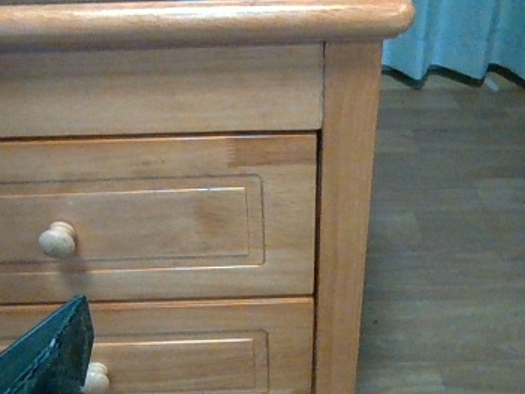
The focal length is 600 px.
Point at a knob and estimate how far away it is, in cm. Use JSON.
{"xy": [59, 241], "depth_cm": 41.2}
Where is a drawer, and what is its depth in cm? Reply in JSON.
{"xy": [205, 216], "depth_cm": 42.8}
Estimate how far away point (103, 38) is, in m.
0.344
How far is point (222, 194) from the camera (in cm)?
41.8
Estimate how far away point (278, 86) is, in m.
0.376
